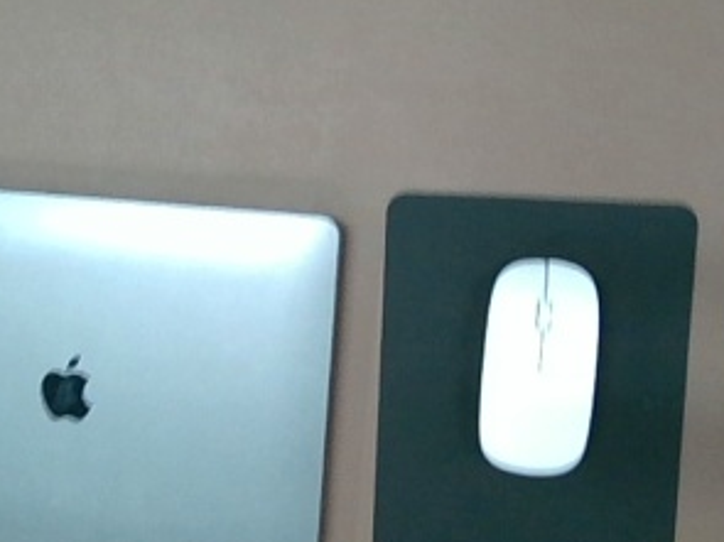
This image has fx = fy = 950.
If the length of the mouse is found by multiplying the length of the silver laptop by some factor, would a factor bigger than 1 be wrong? Yes
Which would be easier to squeeze onto a nearly full shelf, the mouse or the silver laptop? The mouse
Which image half, right or left, should the arm drop a lid in so it is on the other side from the mouse? Left
If a curtain were drawn across the photo starting from the right edge, would the silver laptop be hidden before the centre is? No
If I poke the left side of the silver laptop, as seen in the image, does it move closer to the mouse? Yes
